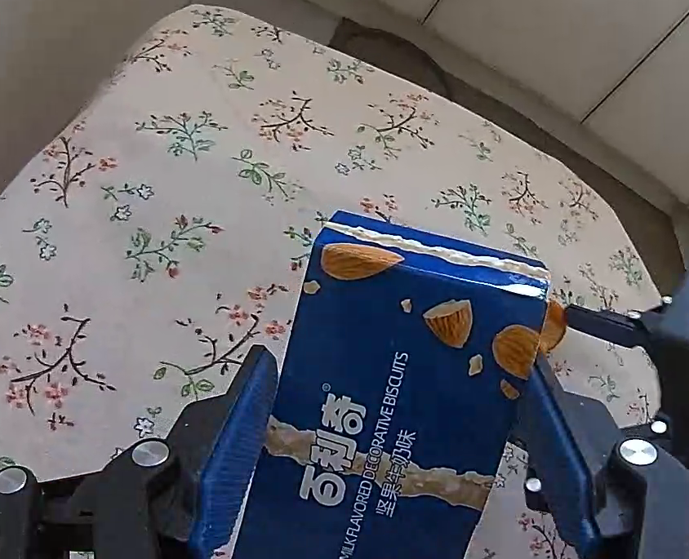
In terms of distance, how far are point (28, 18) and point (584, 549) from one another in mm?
499

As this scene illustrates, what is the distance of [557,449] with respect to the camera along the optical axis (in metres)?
0.083

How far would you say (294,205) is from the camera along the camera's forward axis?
29.1 centimetres

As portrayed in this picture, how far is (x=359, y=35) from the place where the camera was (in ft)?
2.920

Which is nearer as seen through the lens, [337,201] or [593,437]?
[593,437]

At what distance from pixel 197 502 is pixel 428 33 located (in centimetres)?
97.2

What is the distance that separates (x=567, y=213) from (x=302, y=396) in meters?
0.379

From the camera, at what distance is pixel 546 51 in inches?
32.80

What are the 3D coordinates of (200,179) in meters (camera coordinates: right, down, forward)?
(-0.082, -0.055, 0.274)

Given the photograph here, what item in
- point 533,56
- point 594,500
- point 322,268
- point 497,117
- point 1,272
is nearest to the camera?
point 594,500

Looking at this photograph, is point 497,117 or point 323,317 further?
point 497,117

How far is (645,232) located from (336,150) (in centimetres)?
98.1

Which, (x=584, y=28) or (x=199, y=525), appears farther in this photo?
(x=584, y=28)

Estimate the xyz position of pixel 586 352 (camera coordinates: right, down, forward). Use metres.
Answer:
(0.178, 0.058, 0.343)

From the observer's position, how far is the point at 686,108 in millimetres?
835

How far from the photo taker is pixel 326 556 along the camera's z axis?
106mm

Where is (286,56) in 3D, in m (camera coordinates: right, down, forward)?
(-0.047, -0.168, 0.356)

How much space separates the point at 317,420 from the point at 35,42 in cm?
46.3

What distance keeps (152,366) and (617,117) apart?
1.027m

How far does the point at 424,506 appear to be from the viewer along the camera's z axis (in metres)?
0.105

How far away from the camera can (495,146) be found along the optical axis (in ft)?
1.325

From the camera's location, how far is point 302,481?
108 mm

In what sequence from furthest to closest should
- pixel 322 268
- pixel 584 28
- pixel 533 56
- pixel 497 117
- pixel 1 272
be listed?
pixel 497 117, pixel 533 56, pixel 584 28, pixel 1 272, pixel 322 268
